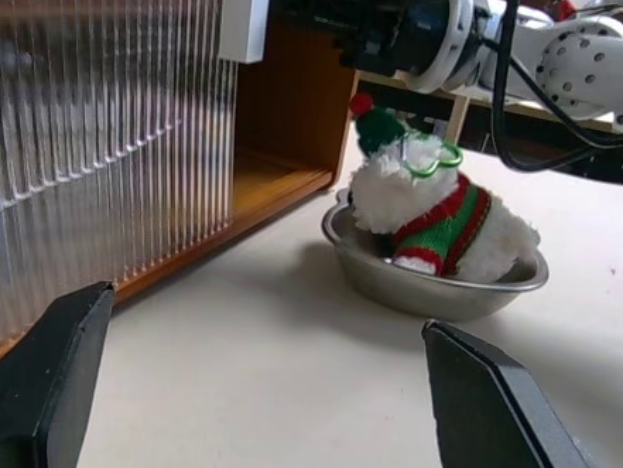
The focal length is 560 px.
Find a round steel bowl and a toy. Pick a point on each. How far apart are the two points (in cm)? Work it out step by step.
Round steel bowl: at (427, 289), depth ~ 33.7 cm
Toy: at (418, 201), depth ~ 34.5 cm
Offset in the image plane ~ 5.4 cm
Depth offset = 34.5 - 33.7 = 0.8 cm
Distance = sqrt(offset in the image plane**2 + depth offset**2) = sqrt(5.4**2 + 0.8**2) = 5.5 cm
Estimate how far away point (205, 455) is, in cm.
24.7
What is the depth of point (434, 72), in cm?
34.4
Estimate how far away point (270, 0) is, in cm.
33.8
